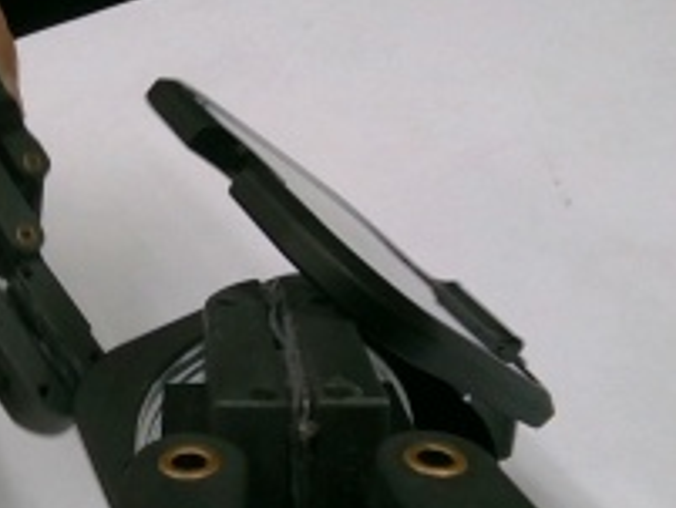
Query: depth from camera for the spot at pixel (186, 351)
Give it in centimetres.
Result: 16.3 centimetres.
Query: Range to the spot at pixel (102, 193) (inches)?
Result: 13.2 inches.
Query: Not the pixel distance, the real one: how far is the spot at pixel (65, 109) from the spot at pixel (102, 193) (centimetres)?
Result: 8.6 centimetres.
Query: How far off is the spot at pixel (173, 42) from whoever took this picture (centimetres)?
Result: 44.5 centimetres.
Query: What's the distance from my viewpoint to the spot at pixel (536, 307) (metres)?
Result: 0.282 metres.
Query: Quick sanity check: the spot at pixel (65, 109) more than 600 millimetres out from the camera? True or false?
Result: False.
